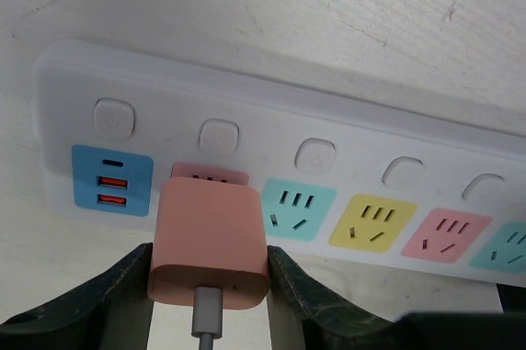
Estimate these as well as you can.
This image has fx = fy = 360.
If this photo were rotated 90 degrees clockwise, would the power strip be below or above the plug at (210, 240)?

below

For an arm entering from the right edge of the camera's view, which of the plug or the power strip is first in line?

the power strip

